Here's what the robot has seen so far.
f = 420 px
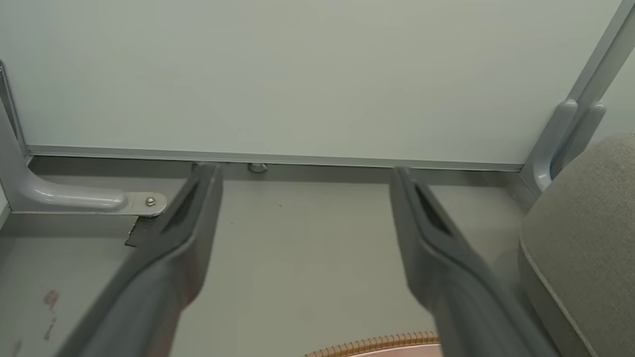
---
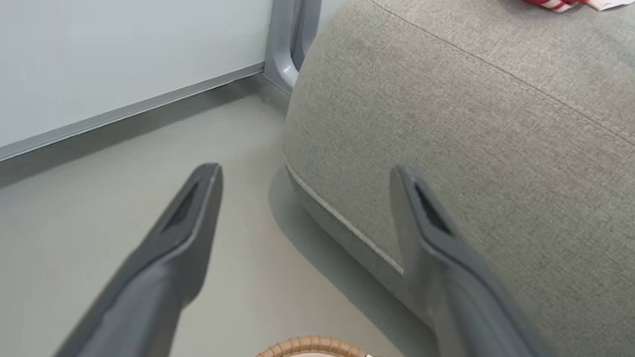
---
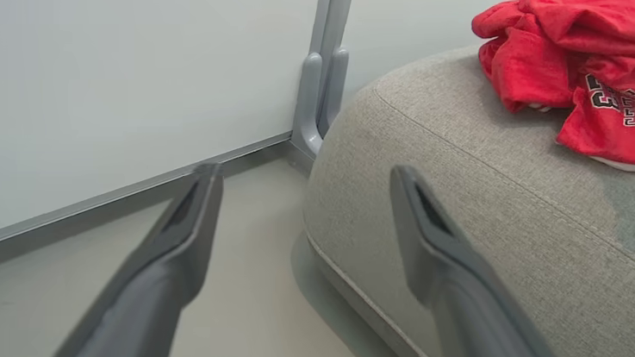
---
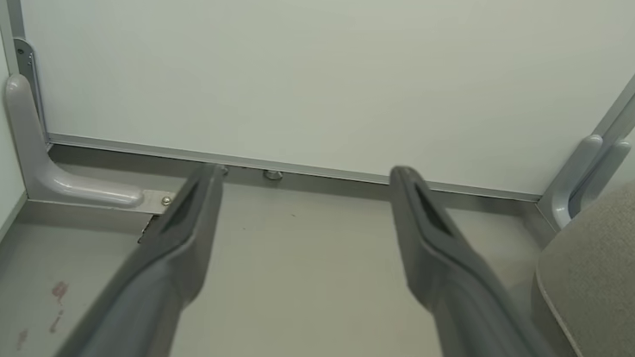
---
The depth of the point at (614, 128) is 0.787 meters.
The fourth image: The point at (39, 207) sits 0.627 meters from the camera.
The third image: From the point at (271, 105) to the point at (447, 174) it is 0.416 meters.
